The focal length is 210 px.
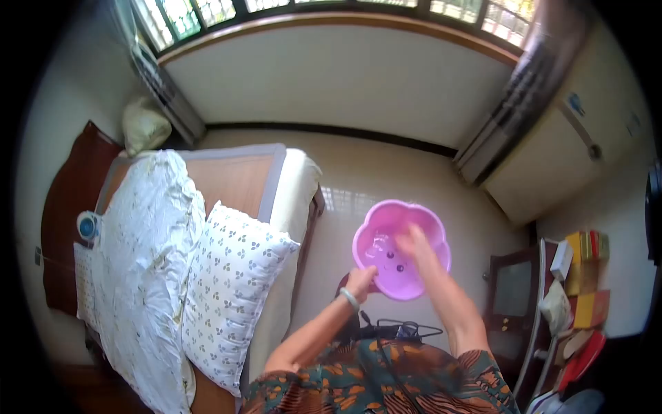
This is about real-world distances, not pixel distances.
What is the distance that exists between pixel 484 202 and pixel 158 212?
218.0cm

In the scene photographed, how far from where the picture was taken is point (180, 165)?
97.2cm

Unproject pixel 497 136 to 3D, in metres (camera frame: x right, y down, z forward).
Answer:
(0.934, -0.448, 0.948)

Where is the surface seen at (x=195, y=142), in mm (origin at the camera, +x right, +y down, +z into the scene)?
(-1352, -640, 1566)

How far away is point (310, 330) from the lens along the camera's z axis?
0.37 m

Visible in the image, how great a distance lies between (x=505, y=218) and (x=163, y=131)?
9.543ft

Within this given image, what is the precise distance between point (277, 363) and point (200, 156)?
1.13 m

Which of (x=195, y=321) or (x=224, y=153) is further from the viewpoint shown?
(x=224, y=153)

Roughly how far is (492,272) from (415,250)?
1.02m

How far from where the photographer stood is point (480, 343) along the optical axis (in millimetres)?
258

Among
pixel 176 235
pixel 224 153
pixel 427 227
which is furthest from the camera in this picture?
pixel 224 153

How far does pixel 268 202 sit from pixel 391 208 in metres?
0.50

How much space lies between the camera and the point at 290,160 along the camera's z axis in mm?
891

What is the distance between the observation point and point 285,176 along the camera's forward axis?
860 mm

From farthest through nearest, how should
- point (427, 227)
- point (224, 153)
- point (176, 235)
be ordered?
point (224, 153), point (176, 235), point (427, 227)

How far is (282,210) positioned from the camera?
0.81 meters

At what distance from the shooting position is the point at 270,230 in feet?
2.26

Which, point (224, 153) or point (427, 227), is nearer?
point (427, 227)

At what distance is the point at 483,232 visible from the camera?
4.434 feet

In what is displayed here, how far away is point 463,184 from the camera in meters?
1.42

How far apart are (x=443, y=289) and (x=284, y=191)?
685mm

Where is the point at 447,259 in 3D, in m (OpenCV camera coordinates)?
(0.283, 0.127, 0.503)
